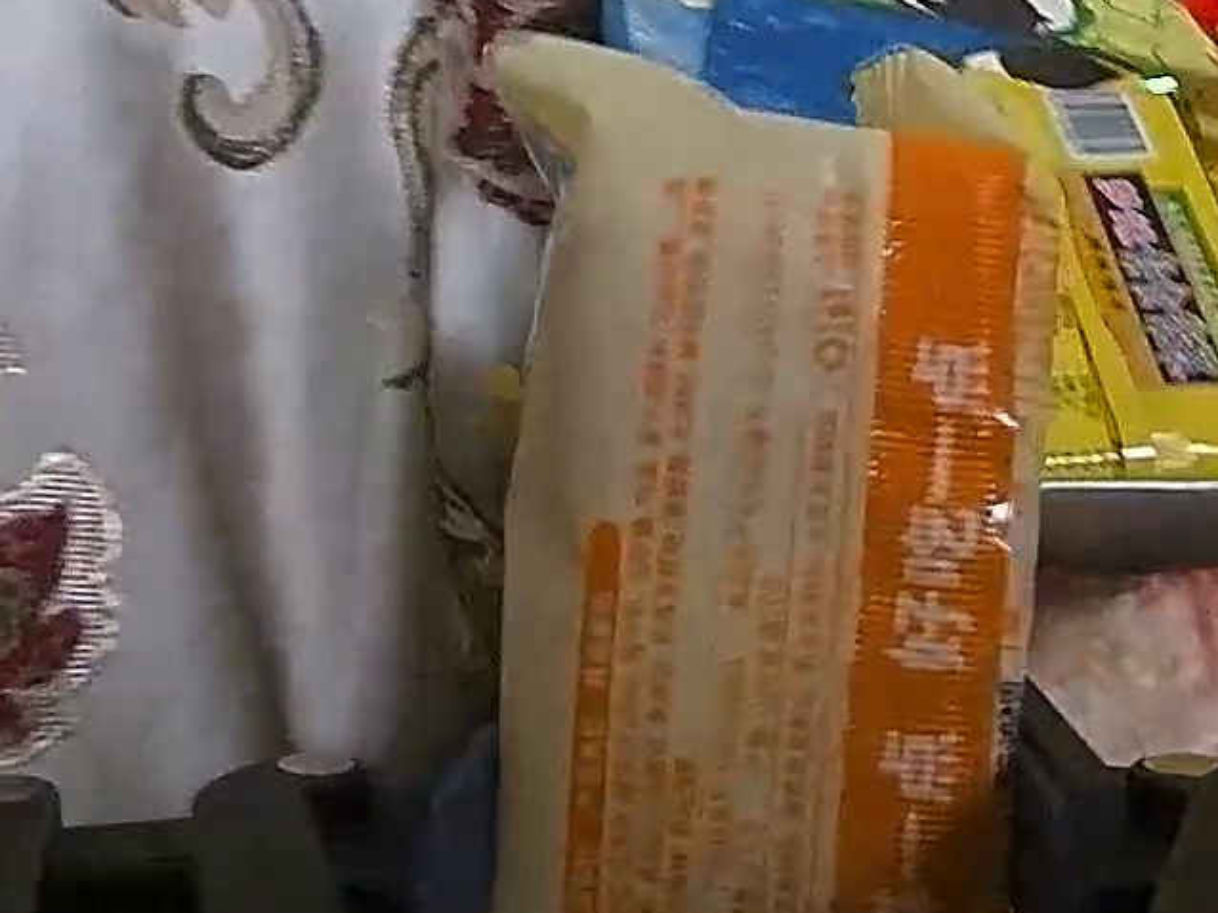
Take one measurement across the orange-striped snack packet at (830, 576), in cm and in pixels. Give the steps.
Physical span ~ 4.6 cm
Edge pixels: (506, 564), (1027, 584)
Apparent span = sqrt((1027 - 506)**2 + (584 - 564)**2) = 521 px
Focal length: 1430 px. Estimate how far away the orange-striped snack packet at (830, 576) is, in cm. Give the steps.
Depth = focal length * physical span / apparent span = 1430 * 4.6 / 521 = 12.6 cm
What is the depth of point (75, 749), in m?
0.135
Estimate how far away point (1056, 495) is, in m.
0.193
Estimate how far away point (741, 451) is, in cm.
12.4
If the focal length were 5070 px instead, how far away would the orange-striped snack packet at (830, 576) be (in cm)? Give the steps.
Depth = focal length * physical span / apparent span = 5070 * 4.6 / 521 = 44.8 cm
